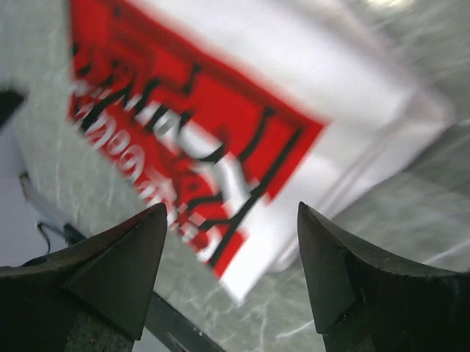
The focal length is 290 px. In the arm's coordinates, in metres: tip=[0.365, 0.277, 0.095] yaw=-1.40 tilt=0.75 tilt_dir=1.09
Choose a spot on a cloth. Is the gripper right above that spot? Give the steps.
Cloth: at (237, 110)
Where the gripper would land: (281, 174)
Gap right in the picture ≈ -0.033 m
Gap up in the picture ≈ 0.037 m
Picture right, in the arm's axes = (cos(yaw), sin(yaw)) = (cos(-1.40), sin(-1.40)) = (0.170, -0.985)
Picture up, in the arm's axes = (-sin(yaw), cos(yaw)) = (0.985, 0.170)
Move = gap right × picture right + gap up × picture up = -0.033 × (0.170, -0.985) + 0.037 × (0.985, 0.170) = (0.031, 0.039) m
Target = tip + move = (0.365, 0.277) + (0.031, 0.039) = (0.396, 0.316) m
Distance to move = √(0.031² + 0.039²) = 0.050 m
Lined up (within 0.02 m)? 0.050 ≥ 0.02, so no
